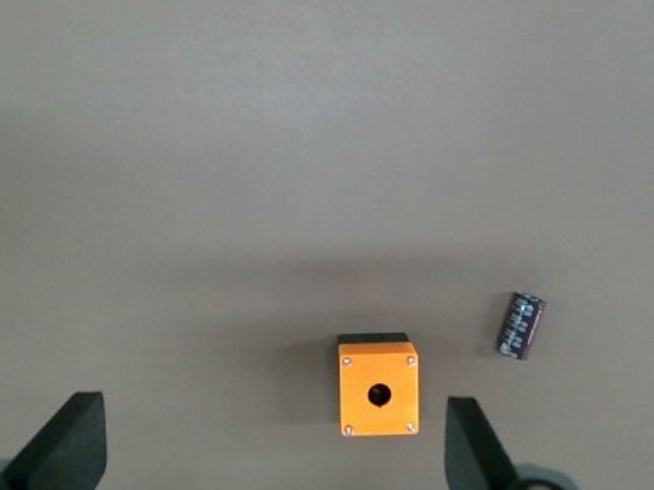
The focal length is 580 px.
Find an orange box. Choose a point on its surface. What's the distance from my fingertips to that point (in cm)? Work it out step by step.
Where the fingertips would meet: at (281, 411), depth: about 16.4 cm
Orange box: at (378, 362), depth: about 53.4 cm
Ahead = object depth - fingertip depth = 53.4 - 16.4 = 37.0 cm
Right of the fingertips: about 6.4 cm
Down from the fingertips: about 9.1 cm
Distance = sqrt(ahead^2 + right^2 + down^2) = sqrt(37.0^2 + 6.4^2 + 9.1^2) = 38.6 cm
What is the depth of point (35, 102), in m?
0.571
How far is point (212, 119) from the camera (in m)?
0.573
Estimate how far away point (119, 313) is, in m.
0.591
